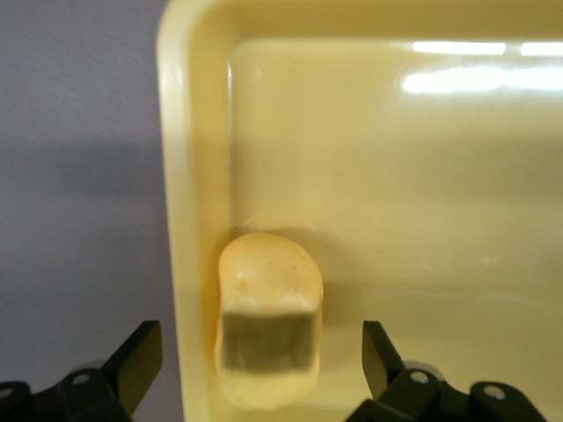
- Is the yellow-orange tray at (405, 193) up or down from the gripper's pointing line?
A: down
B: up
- B
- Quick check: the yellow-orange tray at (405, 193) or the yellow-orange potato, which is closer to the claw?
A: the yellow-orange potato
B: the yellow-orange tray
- A
